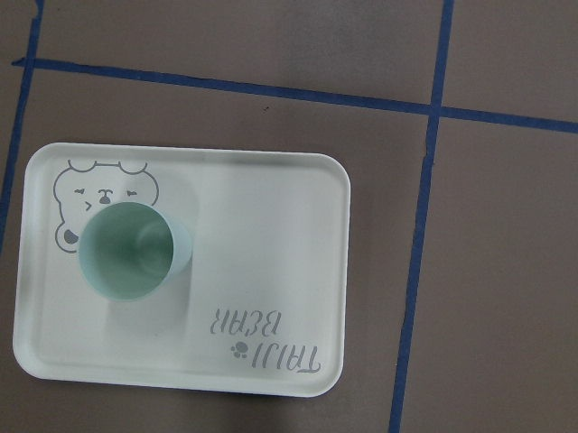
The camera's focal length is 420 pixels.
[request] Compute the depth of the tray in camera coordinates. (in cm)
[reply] 39.5 cm
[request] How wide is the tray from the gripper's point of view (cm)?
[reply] 31.2 cm
